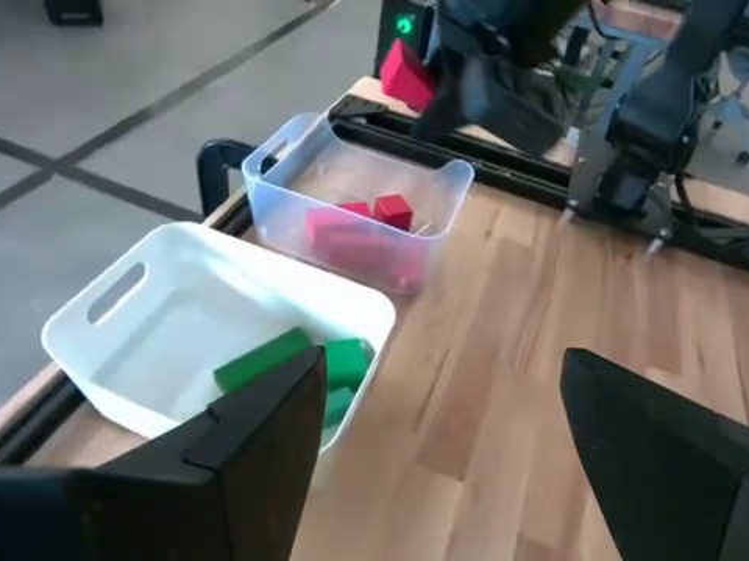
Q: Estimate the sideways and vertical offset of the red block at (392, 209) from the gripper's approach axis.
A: left: 2.7 centimeters; down: 4.6 centimeters
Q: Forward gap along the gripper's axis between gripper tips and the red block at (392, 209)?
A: 40.8 centimeters
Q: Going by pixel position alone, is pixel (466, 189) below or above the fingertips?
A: above
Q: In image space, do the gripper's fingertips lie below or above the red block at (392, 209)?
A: below
